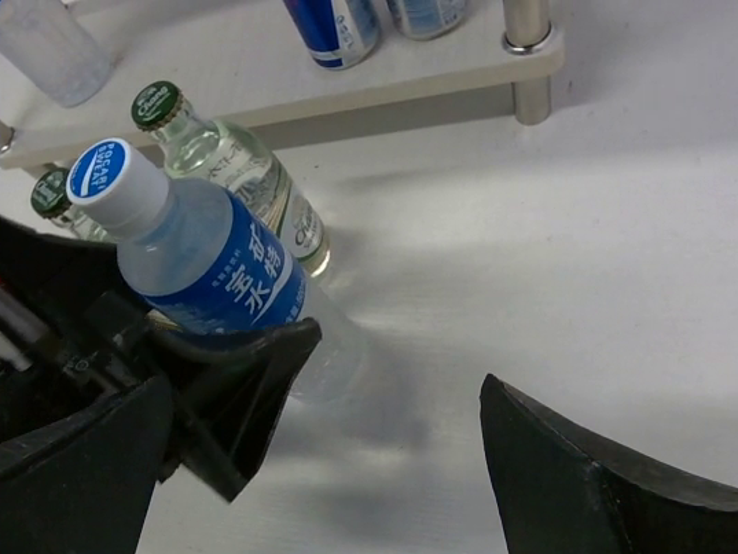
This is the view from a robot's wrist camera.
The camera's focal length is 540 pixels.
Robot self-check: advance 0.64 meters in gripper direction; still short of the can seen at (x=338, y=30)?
No.
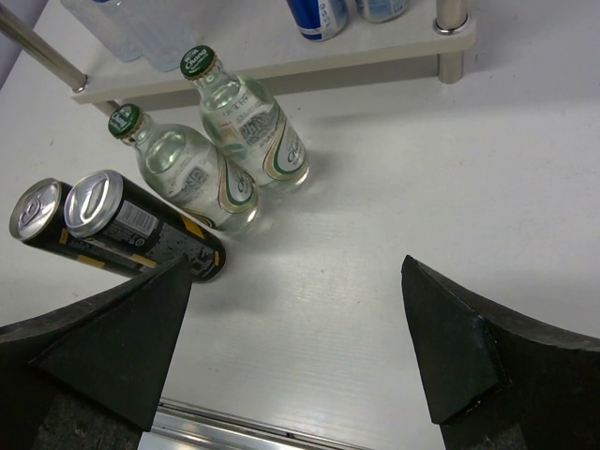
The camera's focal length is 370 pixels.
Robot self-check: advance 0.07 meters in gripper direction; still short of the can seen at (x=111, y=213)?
Yes.
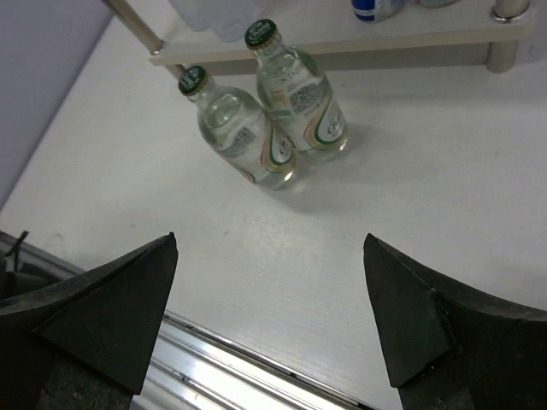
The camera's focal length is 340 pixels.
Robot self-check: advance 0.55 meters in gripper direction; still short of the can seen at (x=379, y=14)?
No.
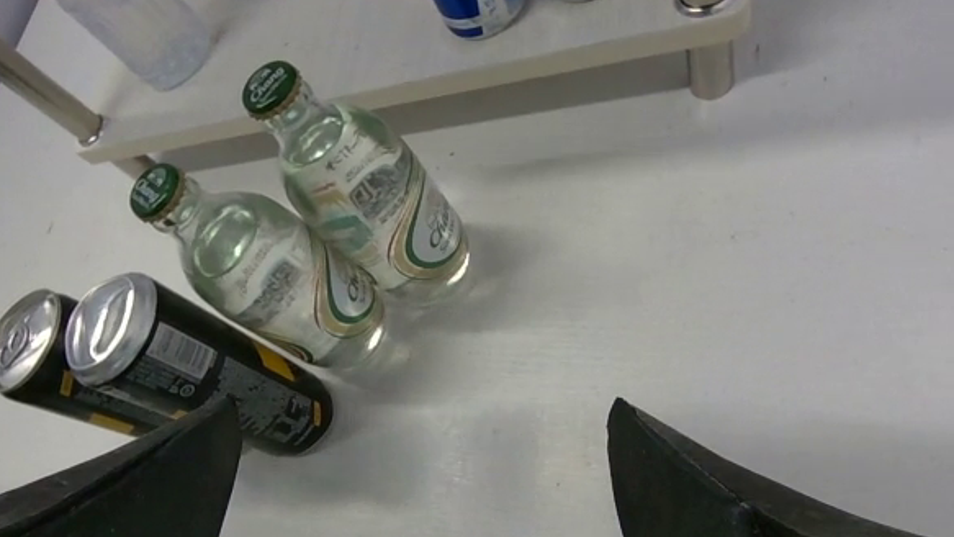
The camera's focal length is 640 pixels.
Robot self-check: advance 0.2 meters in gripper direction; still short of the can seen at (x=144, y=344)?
No.
